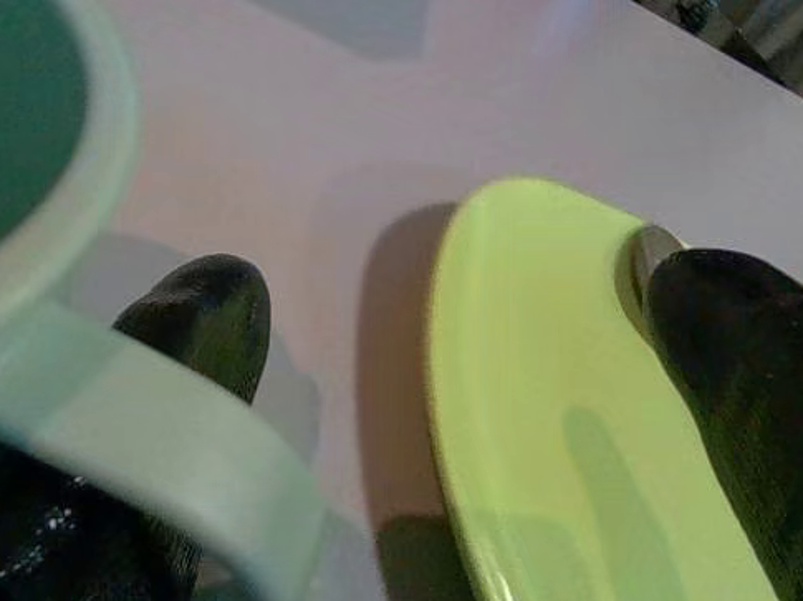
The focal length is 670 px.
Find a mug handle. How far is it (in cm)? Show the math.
Location: (78, 396)
Opposite edges: (7, 350), (316, 553)
Apparent size = √((316 − 7)² + (553 − 350)²) = 370 px
Real size ≈ 3.7 cm
Depth = focal length × real size / apparent size = 670 × 3.7 / 370 = 6.7 cm
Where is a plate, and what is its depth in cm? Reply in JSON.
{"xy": [593, 520], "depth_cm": 15.5}
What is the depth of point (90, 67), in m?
0.076
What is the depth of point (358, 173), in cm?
22.2
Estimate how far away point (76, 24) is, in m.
0.079
